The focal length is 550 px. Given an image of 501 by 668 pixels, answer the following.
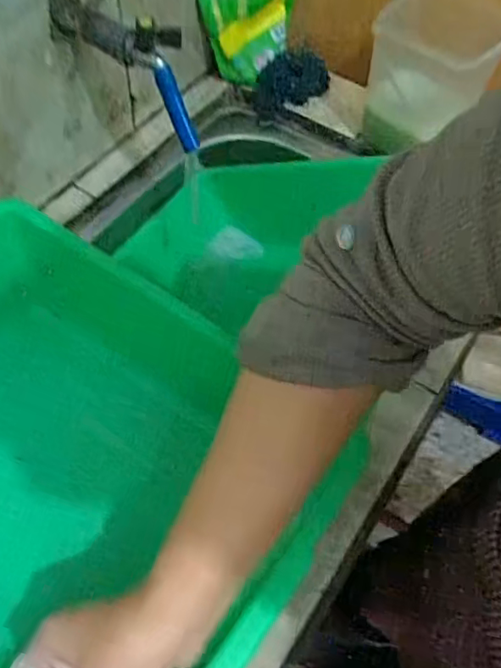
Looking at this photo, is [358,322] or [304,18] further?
[304,18]

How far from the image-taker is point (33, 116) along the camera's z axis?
0.59m

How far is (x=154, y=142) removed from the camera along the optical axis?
75.4cm

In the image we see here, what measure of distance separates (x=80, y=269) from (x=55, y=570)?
0.27 metres

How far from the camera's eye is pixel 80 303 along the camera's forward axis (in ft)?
1.73

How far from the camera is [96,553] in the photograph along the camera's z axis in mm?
447

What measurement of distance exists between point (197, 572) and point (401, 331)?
0.16m

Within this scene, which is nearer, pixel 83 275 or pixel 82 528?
pixel 82 528

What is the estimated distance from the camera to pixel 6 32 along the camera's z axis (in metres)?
0.53

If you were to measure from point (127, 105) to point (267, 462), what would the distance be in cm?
60.8

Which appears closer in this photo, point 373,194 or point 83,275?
point 373,194

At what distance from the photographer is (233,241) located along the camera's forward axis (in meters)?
0.81

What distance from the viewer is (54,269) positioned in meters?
0.52

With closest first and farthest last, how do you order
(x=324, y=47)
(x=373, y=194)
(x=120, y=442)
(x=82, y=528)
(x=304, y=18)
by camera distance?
(x=373, y=194) → (x=82, y=528) → (x=120, y=442) → (x=304, y=18) → (x=324, y=47)

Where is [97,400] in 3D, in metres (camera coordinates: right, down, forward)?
(-0.145, 0.063, 0.518)

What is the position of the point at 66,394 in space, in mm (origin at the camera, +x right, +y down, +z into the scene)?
(-174, 58, 515)

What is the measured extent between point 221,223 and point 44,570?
527 millimetres

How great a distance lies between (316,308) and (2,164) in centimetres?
45.2

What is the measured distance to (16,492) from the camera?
0.47m

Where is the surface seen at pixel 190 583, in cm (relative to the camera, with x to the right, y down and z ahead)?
(-3.2, 13.1, 28.3)

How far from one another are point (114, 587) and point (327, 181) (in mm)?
560

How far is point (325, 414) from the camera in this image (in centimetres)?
28.1

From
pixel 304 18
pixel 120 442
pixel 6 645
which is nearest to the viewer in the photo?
pixel 6 645
